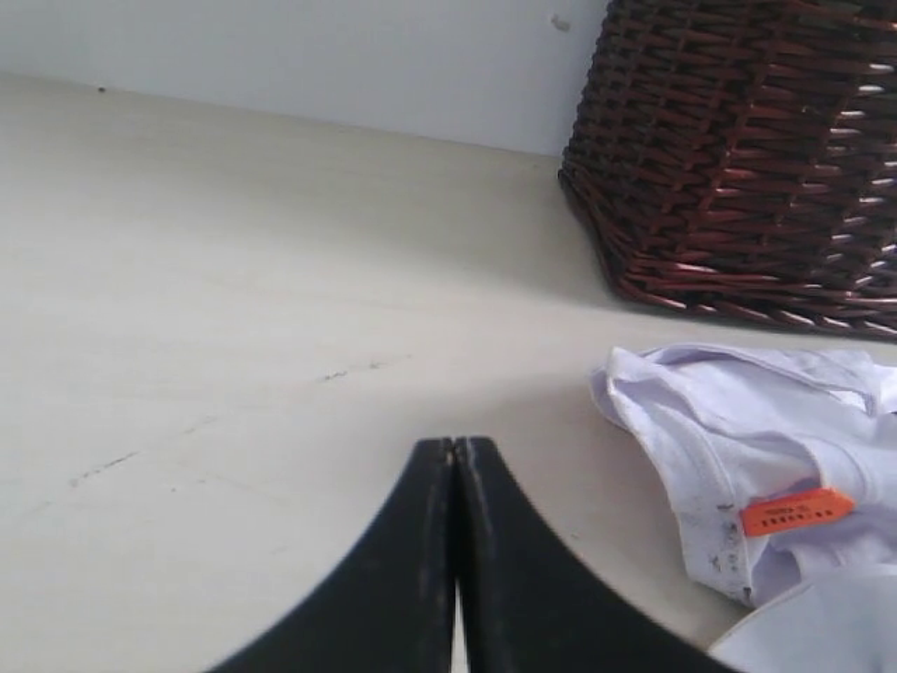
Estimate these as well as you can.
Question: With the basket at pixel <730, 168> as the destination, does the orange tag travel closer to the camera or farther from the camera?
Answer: farther

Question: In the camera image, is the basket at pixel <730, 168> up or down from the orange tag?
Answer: up

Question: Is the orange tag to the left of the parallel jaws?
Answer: no

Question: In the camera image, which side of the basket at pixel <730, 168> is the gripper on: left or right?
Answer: left

